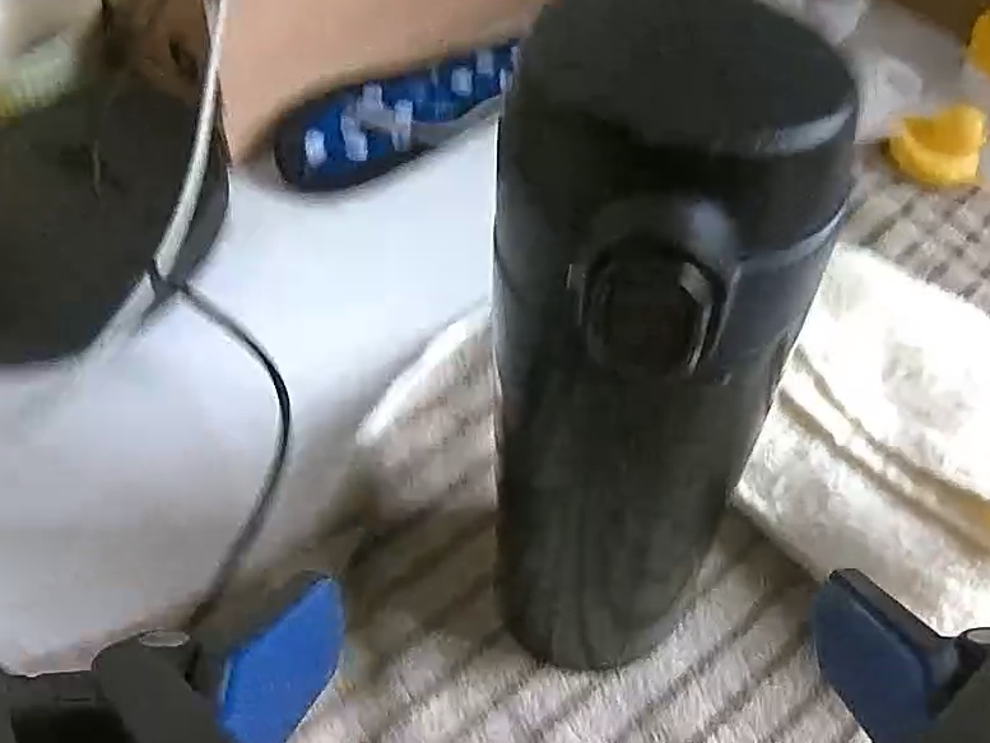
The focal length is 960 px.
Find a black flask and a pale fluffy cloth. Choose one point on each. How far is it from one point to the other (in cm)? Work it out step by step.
Black flask: at (678, 126), depth ≈ 13.6 cm
Pale fluffy cloth: at (919, 454), depth ≈ 29.9 cm
Offset in the image plane ≈ 11.7 cm
Depth offset = 29.9 − 13.6 = 16.3 cm
Total distance = √(offset in the image plane² + depth offset²) = √(11.7² + 16.3²) = 20.1 cm
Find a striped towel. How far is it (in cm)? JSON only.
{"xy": [437, 742], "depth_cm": 27.1}
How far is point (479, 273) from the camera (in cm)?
39.9
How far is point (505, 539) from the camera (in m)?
0.25
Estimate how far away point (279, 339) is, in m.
0.37
